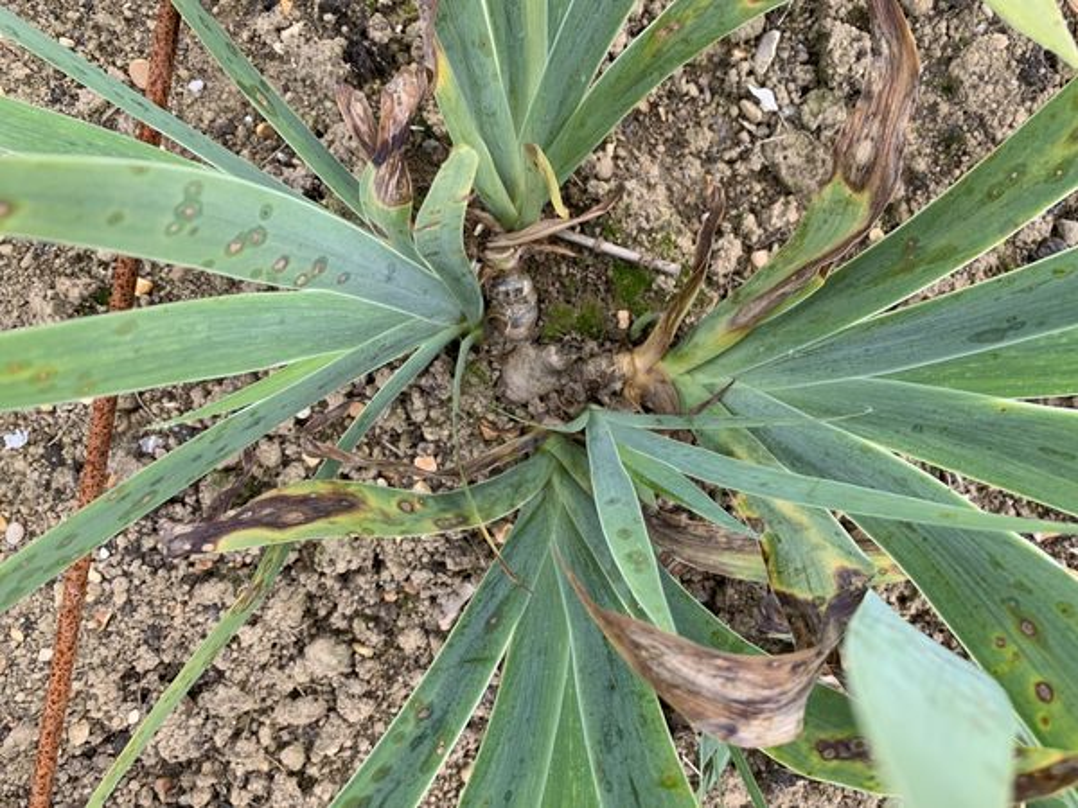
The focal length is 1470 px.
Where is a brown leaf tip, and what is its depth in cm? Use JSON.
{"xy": [263, 519], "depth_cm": 65.0}
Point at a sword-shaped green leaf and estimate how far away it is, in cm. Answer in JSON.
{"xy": [230, 613], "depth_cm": 68.6}
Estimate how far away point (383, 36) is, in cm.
91.0
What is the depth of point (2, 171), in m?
0.439
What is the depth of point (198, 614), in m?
0.908
